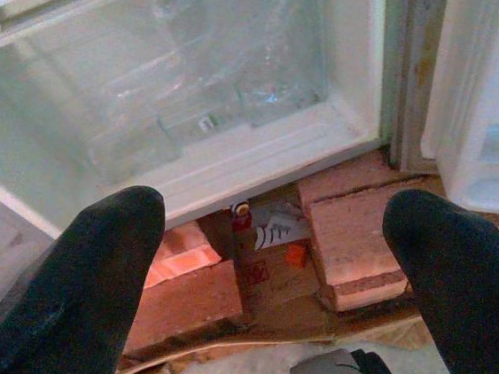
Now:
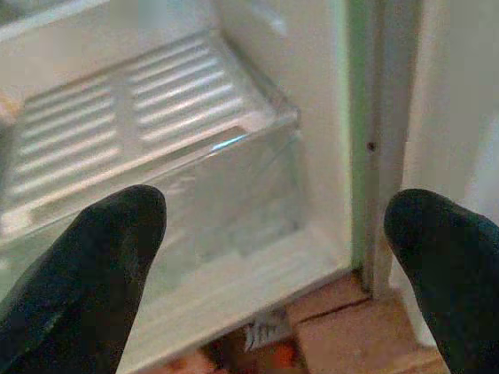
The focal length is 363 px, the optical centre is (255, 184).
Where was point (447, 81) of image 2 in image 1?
out of view
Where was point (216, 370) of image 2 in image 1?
[222, 259]
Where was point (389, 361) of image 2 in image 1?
hidden
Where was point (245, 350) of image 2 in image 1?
[256, 248]
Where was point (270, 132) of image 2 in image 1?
out of view
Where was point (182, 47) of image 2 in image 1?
out of view
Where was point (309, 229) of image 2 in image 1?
[332, 102]
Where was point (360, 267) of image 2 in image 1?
[387, 143]
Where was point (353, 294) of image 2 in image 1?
[377, 172]
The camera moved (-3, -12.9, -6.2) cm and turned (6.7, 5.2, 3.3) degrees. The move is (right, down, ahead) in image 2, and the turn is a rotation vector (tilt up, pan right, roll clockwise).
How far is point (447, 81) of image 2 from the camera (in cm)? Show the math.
Same point in image 1: out of view, so can't triangulate
Depth ≈ 20.6 cm
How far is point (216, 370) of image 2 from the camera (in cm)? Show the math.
Same point in image 1: (222, 259)
Lens distortion: small
With the camera's turn undone = (222, 259) rotated by (-6.7, -5.2, -3.3) degrees = (193, 309)
Shift in y = 309 − 370 = -61 px
Pixels from centre = 309 − 184 = 125 px
Depth = (focal length × move down − pixels from centre × move ahead) / shift = (363 × (-12.9) − 125 × (-6.2)) / (-61) = (-4682.7 − (-775)) / (-61) = -3907.7 / (-61) = 64.1 cm
